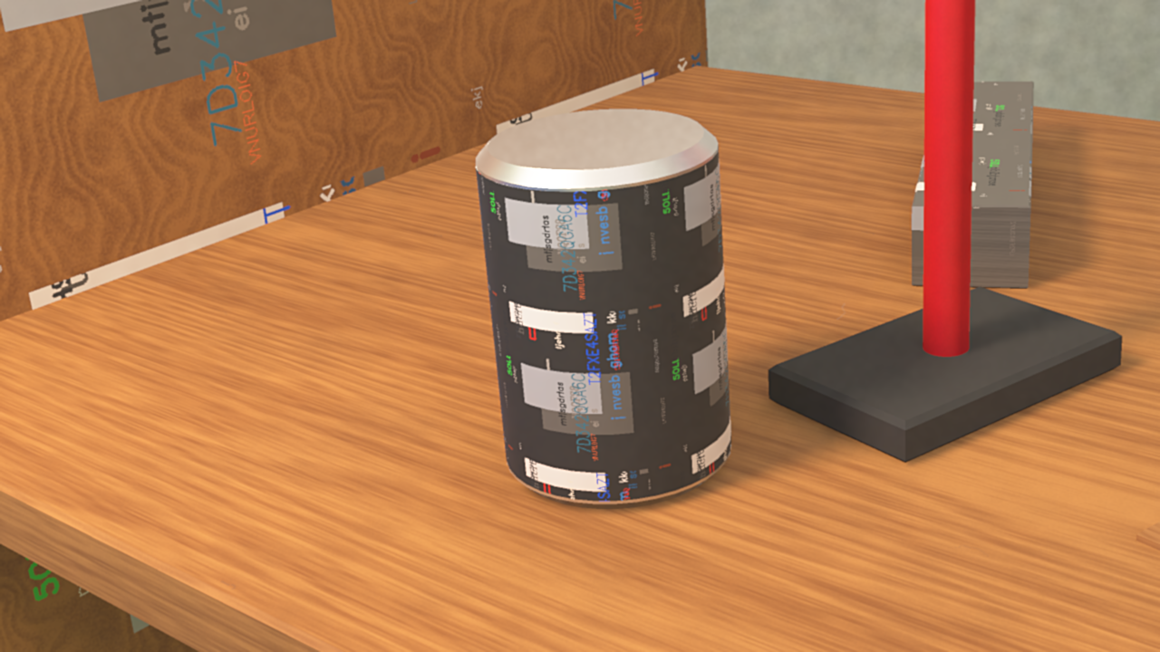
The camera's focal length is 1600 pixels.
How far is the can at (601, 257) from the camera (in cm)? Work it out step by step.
Actual size ≈ 12.5 cm
Edge pixels: (595, 110), (613, 508)
Size in pixels = √((613 - 595)² + (508 - 110)²) = 398 px
Distance from the camera = focal length × actual size / size in pixels = 1600 × 12.5 / 398 = 50.3 cm
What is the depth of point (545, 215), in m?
0.46
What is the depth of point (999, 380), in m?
0.53
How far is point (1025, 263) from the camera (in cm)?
63.3
